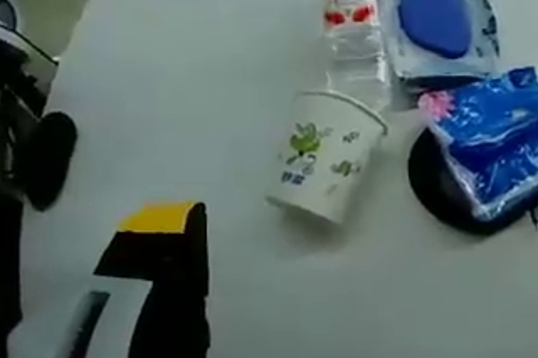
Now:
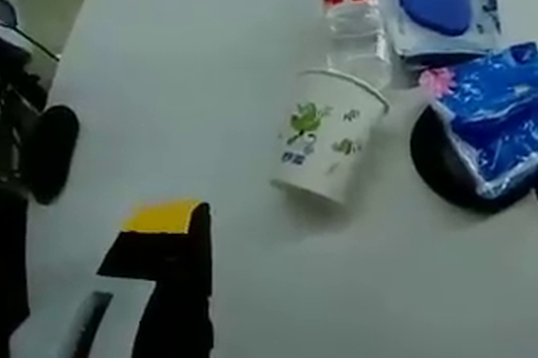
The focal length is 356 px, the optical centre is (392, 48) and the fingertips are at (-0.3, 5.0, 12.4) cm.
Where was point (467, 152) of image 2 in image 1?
[464, 176]
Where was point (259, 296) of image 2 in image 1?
[257, 310]
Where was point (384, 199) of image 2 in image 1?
[381, 219]
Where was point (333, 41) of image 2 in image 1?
[334, 61]
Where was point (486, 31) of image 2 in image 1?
[485, 54]
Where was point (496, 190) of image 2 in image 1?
[492, 213]
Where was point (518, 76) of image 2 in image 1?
[516, 100]
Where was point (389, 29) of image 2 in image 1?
[389, 50]
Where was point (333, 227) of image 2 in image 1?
[331, 247]
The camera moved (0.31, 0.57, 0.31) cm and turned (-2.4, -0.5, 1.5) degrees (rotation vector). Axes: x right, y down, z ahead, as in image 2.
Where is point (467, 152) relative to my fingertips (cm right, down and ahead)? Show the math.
Match in image 1: (464, 176)
Lens distortion: small
With the camera's turn undone = (464, 176) rotated by (2.4, 0.5, -1.5) degrees = (469, 158)
Shift in y = 158 - 152 = 6 px, too small to triangulate
Depth ≈ 23.0 cm
Right of the camera ≈ 5.1 cm
Down from the camera ≈ 7.1 cm
Offset = (right, down, depth) - fingertips = (5.1, 7.1, 23.0) - (-0.3, 5.0, 12.4) = (5.4, 2.1, 10.6) cm
Between the fingers? no
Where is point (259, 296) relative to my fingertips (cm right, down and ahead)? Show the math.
Match in image 1: (257, 310)
Lens distortion: too large to triangulate
Depth ≈ 18.9 cm
Right of the camera ≈ -9.2 cm
Down from the camera ≈ 17.2 cm
Offset = (right, down, depth) - fingertips = (-9.2, 17.2, 18.9) - (-0.3, 5.0, 12.4) = (-8.9, 12.2, 6.5) cm
Between the fingers? no
